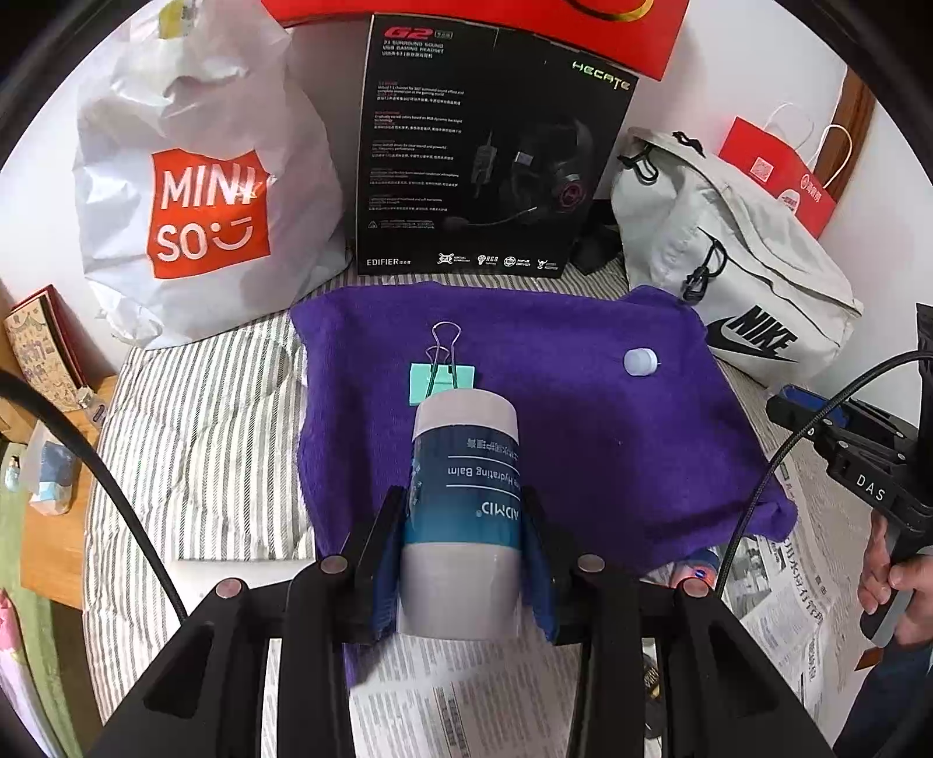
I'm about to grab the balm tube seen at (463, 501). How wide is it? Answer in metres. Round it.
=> 0.03 m
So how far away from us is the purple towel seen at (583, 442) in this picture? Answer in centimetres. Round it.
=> 24 cm
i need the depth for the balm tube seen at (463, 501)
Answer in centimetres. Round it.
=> 9 cm
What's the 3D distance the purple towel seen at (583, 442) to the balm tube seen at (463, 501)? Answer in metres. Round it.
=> 0.17 m
